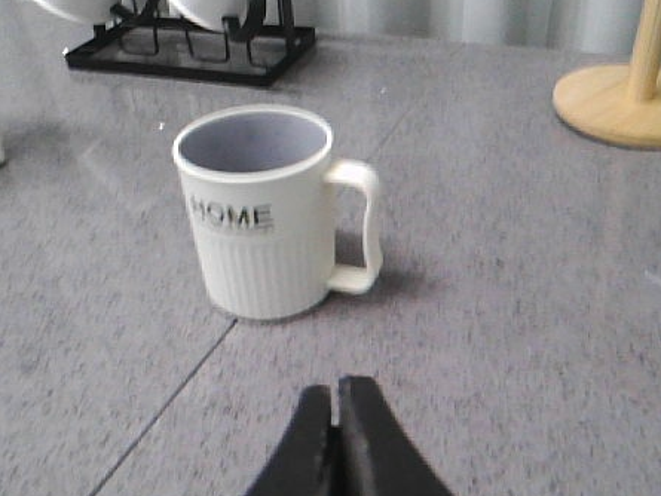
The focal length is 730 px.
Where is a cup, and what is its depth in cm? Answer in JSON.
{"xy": [260, 175], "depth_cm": 35.0}
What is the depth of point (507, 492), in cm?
31.1
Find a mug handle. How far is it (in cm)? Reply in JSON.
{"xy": [349, 279], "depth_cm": 41.0}
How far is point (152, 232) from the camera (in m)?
0.484
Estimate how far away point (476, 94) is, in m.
0.634
